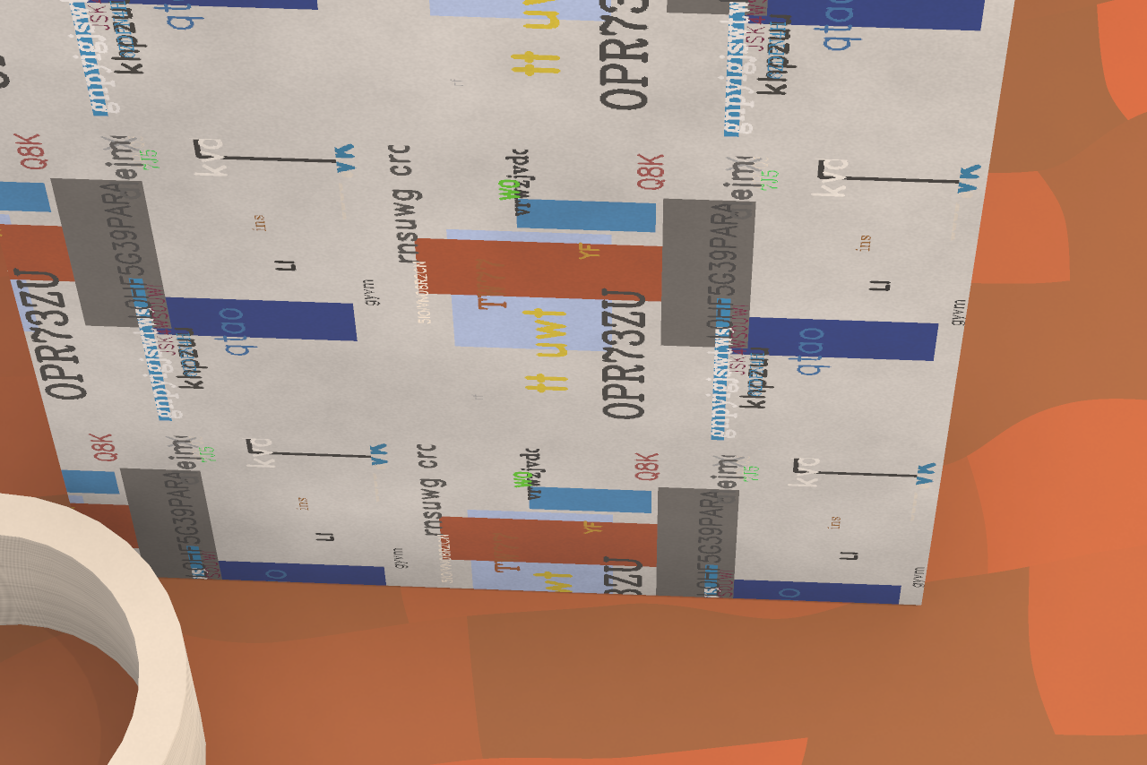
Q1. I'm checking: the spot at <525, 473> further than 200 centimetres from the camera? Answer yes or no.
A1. No

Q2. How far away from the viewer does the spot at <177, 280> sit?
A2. 81.5 centimetres

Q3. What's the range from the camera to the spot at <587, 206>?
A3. 78.2 centimetres

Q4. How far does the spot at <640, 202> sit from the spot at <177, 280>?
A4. 10.5 centimetres

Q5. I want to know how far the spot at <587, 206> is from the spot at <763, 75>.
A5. 6.0 centimetres

